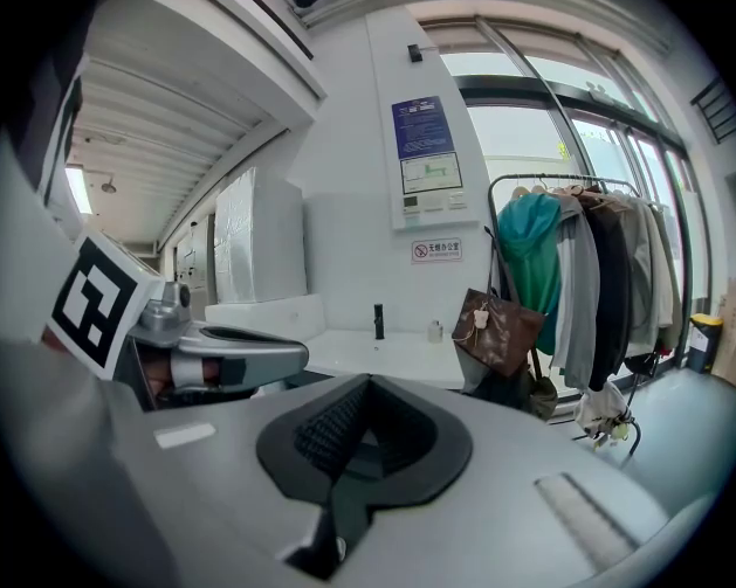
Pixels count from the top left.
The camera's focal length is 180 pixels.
Query: Estimate the distance from the camera to the point at (x=496, y=382). Use meters. Answer in JSON.
Result: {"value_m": 0.628}
Query: Nearer to camera: the point at (x=233, y=241), or the point at (x=228, y=376)? Answer in JSON.
Result: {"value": "point at (x=228, y=376)"}
Query: Tell me the distance between the camera and the point at (x=403, y=188). Use meters. Answer in JSON.
Result: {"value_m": 0.802}
Query: need distance the point at (x=342, y=227) to the point at (x=496, y=382)
Use meters. Answer in JSON.
Result: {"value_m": 1.115}
Query: Which of the point at (x=236, y=344) and the point at (x=342, y=227) is the camera farther from? Answer in JSON.
Result: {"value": "point at (x=342, y=227)"}
Query: depth of the point at (x=433, y=318)
Use meters. Answer in JSON.
Result: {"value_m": 0.848}
Query: How far is the point at (x=228, y=376) away from the point at (x=233, y=241), in meters? Answer in JSON.
Result: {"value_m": 0.923}
